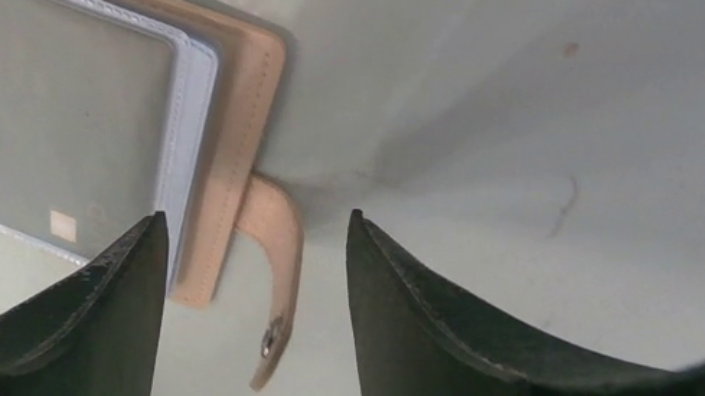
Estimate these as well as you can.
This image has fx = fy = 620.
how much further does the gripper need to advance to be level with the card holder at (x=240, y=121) 2.3 centimeters
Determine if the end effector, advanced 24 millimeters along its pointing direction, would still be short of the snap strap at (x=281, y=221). no
